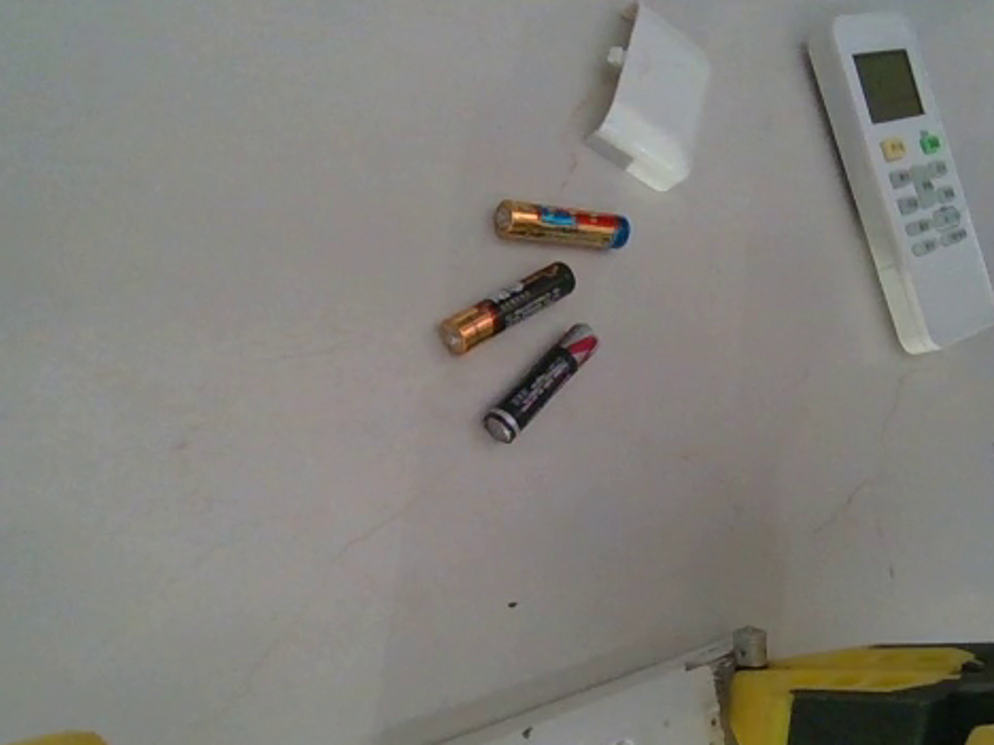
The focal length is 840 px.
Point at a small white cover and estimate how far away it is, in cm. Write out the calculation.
Position in the image: (655, 102)
Edge pixels: (634, 177), (670, 24)
Size in the image = √((670 - 634)² + (177 - 24)²) = 157 px
Real size ≈ 5.3 cm
Depth = focal length × real size / size in the image = 840 × 5.3 / 157 = 28.4 cm
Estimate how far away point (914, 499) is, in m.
0.321
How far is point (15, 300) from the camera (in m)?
0.173
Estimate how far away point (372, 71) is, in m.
0.222
